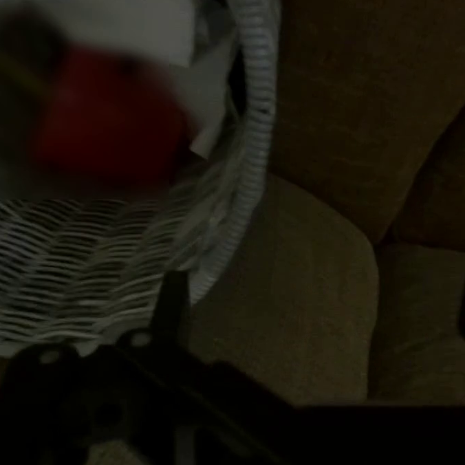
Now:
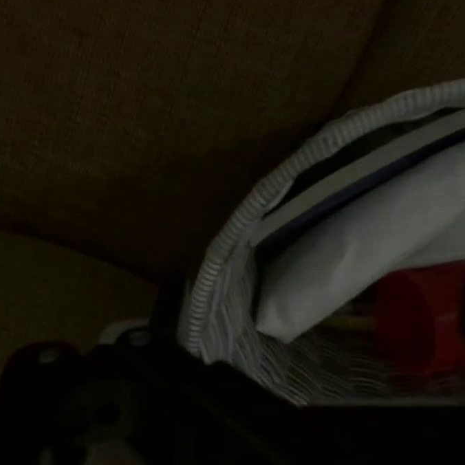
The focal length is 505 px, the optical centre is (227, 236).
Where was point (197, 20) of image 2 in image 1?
out of view
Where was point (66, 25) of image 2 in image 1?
out of view
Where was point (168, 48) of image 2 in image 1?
out of view
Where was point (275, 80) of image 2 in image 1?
out of view
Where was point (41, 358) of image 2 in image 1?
on the gripper
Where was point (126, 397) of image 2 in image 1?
on the gripper
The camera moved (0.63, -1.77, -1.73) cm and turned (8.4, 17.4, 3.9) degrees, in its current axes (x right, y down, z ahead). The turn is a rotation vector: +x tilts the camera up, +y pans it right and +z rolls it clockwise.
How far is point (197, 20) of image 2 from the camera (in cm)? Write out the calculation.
Match in image 1: out of view, so can't triangulate
Estimated depth: about 40.4 cm
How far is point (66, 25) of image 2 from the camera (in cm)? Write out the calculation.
Match in image 1: out of view, so can't triangulate
Estimated depth: about 40.5 cm
